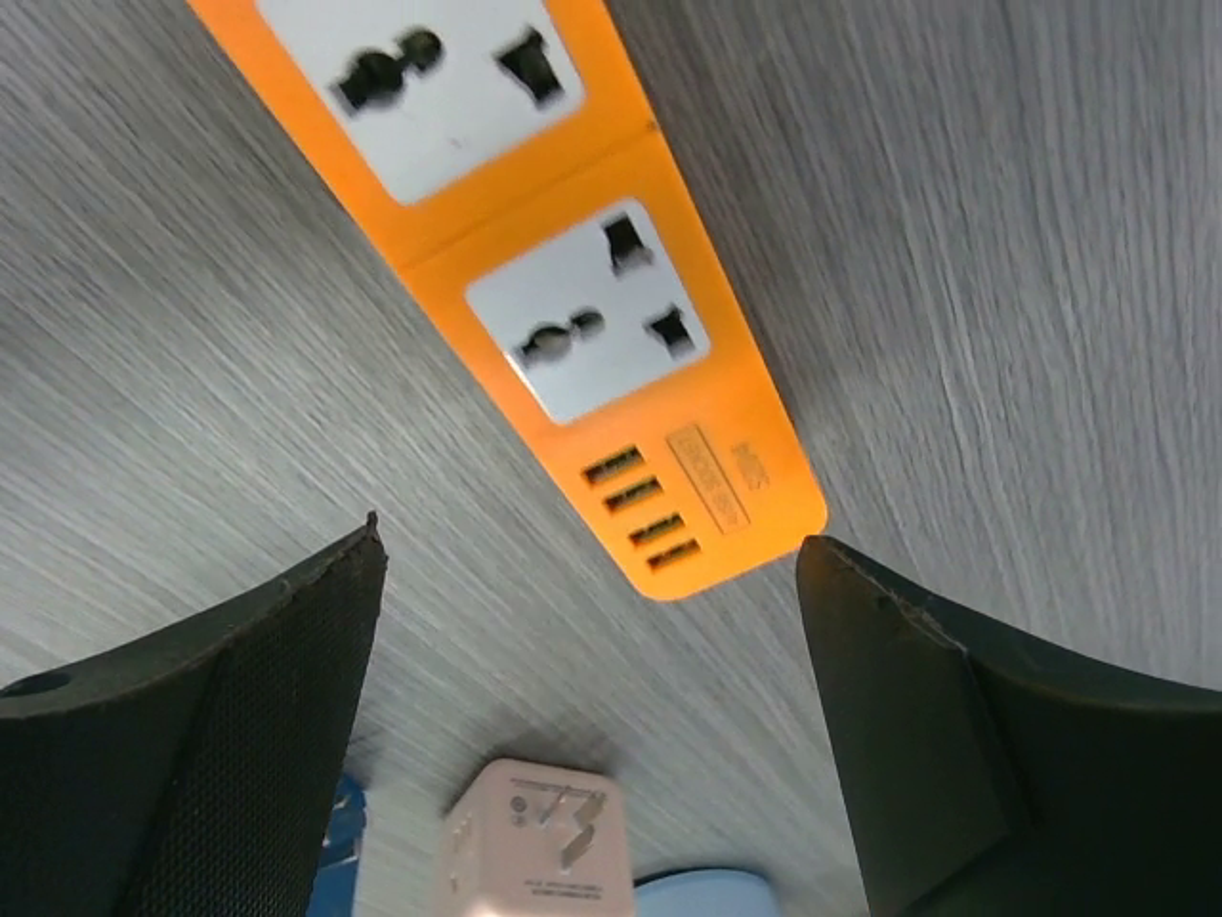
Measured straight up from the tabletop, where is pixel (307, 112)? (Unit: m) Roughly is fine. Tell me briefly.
It's 0.03 meters up.
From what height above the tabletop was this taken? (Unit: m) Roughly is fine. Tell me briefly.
It's 0.15 meters up.
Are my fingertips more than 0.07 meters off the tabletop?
No
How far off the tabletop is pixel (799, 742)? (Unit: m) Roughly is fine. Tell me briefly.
It's 0.00 meters up.
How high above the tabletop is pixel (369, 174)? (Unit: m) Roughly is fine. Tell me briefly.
Its height is 0.03 meters.
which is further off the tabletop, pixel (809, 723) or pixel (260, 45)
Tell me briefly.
Pixel (260, 45) is higher.
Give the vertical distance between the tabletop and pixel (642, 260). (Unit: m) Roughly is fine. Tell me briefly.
Its height is 0.03 meters.
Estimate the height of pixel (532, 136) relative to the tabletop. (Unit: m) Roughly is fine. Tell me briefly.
It's 0.03 meters up.
